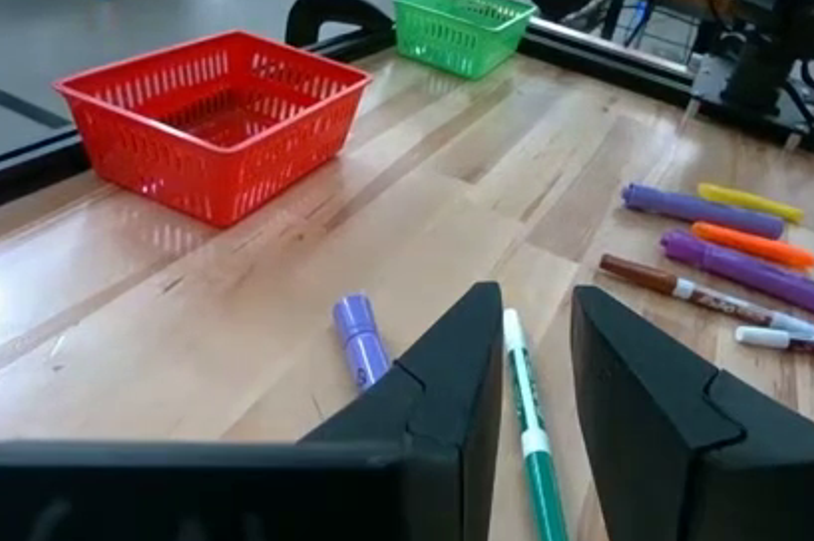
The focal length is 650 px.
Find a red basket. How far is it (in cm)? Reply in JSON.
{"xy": [213, 118], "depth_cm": 44.5}
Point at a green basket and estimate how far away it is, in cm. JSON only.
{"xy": [460, 22], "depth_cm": 62.7}
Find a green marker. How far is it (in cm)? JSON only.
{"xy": [536, 450], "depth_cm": 25.6}
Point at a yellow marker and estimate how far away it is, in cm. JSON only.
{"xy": [713, 191], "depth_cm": 52.4}
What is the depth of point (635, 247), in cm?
43.4
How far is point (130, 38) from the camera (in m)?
2.853
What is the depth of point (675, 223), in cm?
47.8
